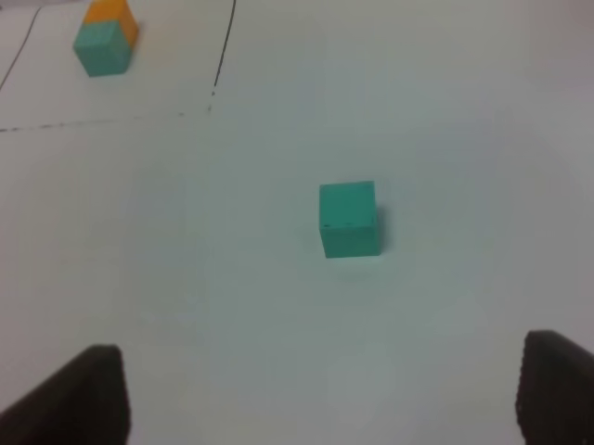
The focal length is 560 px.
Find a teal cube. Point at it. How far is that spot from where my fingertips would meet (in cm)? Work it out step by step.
Where the fingertips would meet: pixel (316, 369), depth ≈ 12.0 cm
Teal cube: pixel (350, 220), depth ≈ 39.0 cm
Forward = object depth − fingertip depth = 39.0 − 12.0 = 27.0 cm
Right of the fingertips ≈ 3.4 cm
Down from the fingertips ≈ -3.5 cm
Total distance = √(forward² + right² + down²) = √(27.0² + 3.4² + (-3.5)²) = 27.4 cm
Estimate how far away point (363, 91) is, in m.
0.52
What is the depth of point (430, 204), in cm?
43.0
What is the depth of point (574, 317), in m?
0.35
